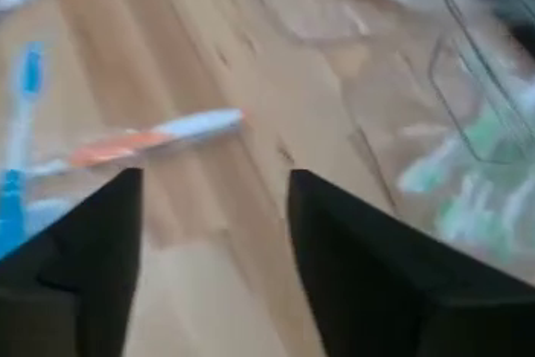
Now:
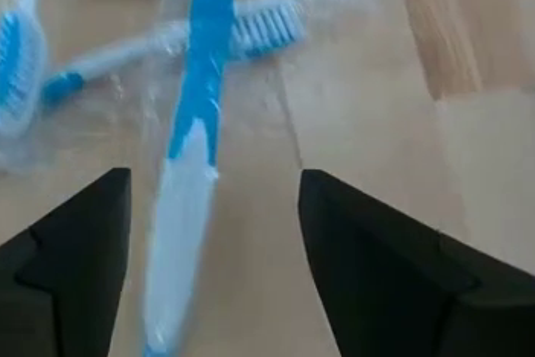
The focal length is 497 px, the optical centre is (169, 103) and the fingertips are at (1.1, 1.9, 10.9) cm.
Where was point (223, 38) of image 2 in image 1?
[17, 229]
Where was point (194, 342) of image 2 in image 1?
out of view
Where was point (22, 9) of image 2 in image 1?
out of view
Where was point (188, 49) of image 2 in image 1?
out of view
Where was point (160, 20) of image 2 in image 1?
out of view
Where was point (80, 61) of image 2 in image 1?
out of view
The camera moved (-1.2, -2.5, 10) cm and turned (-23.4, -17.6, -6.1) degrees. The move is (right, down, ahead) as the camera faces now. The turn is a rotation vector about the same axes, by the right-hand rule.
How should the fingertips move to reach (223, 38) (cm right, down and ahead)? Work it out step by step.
In image 1: (17, 229)
Lens distortion: small
Without the rotation = (17, 229) rotated by (23.4, 17.6, 6.1) degrees = (176, 13)
Parallax in x = 176 - 223 = -47 px
Pixels from centre = 176 - 169 = 7 px
Depth = (focal length * move right - pixels from centre * move ahead) / parallax = (497 * (-1.2) - 7 * 10) / (-47) = (-596.4 - 70) / (-47) = -666.4 / (-47) = 14.2 cm
Right of the camera = (x - centre x) * depth / focal length = (223 - 169) * 14.2 / 497 = 1.5 cm
Down from the camera = (y - centre y) * depth / focal length = (38 - 103) * 14.2 / 497 = -1.9 cm
From the fingertips = (right, down, depth) - fingertips = (1.5, -1.9, 14.2) - (1.1, 1.9, 10.9) = (0.4, -3.8, 3.3) cm
Is that point where the fingertips would close? no
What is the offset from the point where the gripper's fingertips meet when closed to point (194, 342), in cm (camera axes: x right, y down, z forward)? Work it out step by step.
In image 1: out of view, so can't triangulate
Estimated depth ~ 13.7 cm
Right of the camera = (x - centre x) * depth / focal length = (194 - 169) * 13.7 / 497 = 0.7 cm
Down from the camera = (y - centre y) * depth / focal length = (342 - 103) * 13.7 / 497 = 6.6 cm
From the fingertips = (right, down, depth) - fingertips = (0.7, 6.6, 13.7) - (1.1, 1.9, 10.9) = (-0.4, 4.7, 2.8) cm
Is that point where the fingertips would close? no
